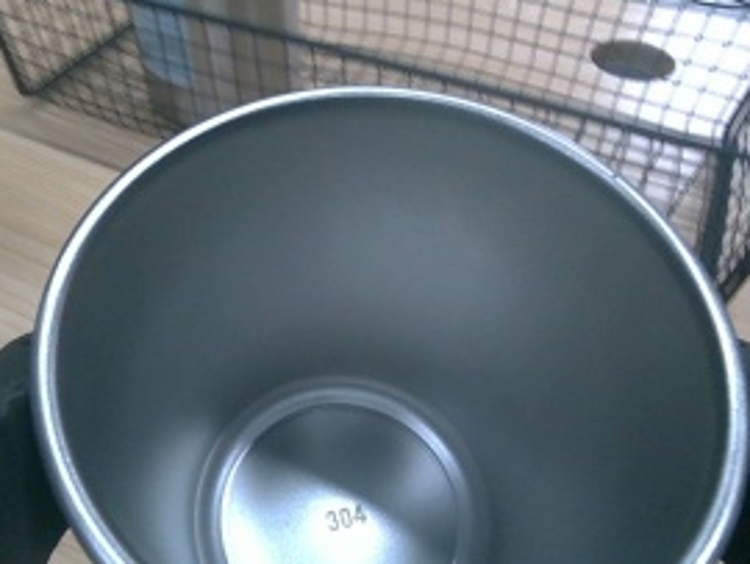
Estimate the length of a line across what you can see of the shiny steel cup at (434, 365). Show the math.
True span ≈ 7.7 cm
Opposite edges: (37, 365), (737, 365)
Span in the image = 737 - 37 = 700 px
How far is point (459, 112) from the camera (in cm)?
8.5
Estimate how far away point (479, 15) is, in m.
0.418
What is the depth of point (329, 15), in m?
0.416
